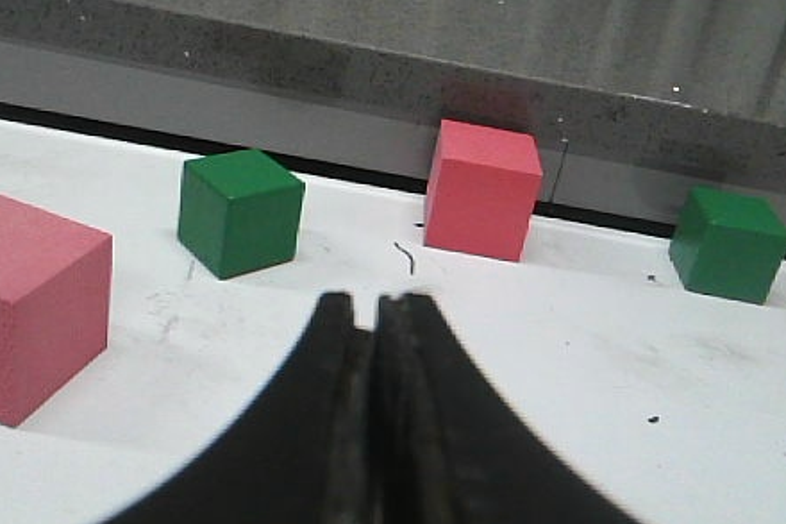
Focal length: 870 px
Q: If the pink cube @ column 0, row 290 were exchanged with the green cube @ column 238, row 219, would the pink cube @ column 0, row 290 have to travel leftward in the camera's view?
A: No.
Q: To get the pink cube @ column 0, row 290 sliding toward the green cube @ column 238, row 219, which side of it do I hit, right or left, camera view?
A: Left.
